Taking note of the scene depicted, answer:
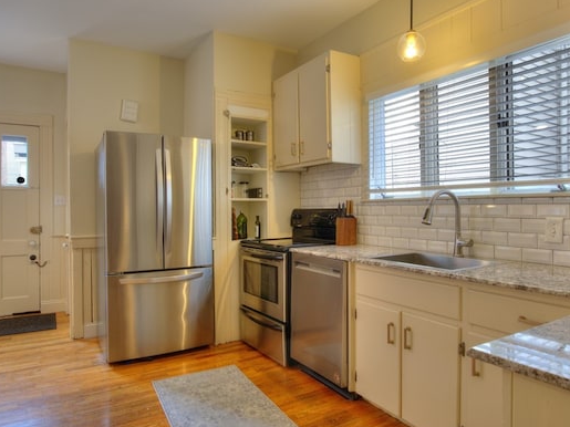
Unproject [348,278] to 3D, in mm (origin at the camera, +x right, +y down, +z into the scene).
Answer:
(381, 390, 2370)

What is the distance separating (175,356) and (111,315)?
61cm

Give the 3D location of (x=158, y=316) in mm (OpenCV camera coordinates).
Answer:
(-994, 816, 3122)

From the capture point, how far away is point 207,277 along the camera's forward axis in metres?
3.31

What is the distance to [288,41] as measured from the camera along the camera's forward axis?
365cm

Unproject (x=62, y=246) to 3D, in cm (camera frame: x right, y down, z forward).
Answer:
(-257, 38, 459)

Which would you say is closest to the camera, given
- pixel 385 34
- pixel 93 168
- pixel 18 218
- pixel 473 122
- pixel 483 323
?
pixel 483 323

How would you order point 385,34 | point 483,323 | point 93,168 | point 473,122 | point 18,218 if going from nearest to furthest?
point 483,323 → point 473,122 → point 385,34 → point 93,168 → point 18,218

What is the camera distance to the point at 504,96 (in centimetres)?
218

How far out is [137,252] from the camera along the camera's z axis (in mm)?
3043

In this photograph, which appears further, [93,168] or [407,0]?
[93,168]

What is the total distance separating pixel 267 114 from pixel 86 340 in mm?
2655

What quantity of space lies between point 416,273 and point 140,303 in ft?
7.01

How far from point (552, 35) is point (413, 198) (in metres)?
1.15

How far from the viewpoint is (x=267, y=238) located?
3.66 meters

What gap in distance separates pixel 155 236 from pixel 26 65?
285 cm

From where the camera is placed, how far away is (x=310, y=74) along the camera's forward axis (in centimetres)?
312

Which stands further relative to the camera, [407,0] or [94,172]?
[94,172]

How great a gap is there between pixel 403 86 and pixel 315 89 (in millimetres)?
687

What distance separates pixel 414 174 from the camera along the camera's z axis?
273 centimetres

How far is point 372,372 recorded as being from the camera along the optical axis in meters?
2.23

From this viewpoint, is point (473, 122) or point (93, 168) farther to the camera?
point (93, 168)

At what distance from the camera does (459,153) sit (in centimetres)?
241
